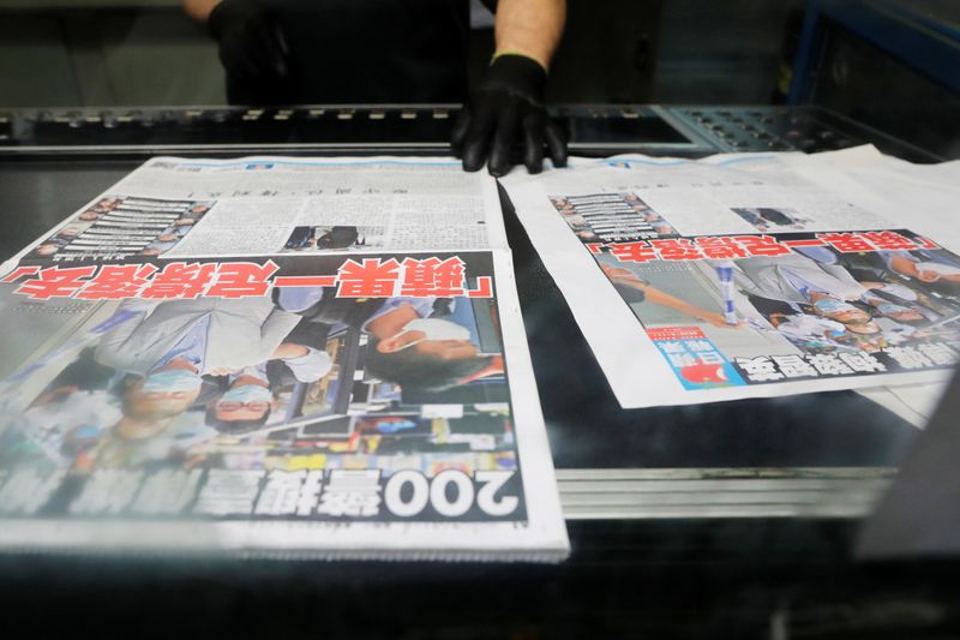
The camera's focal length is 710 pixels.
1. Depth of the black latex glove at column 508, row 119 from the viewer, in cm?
84.2 cm
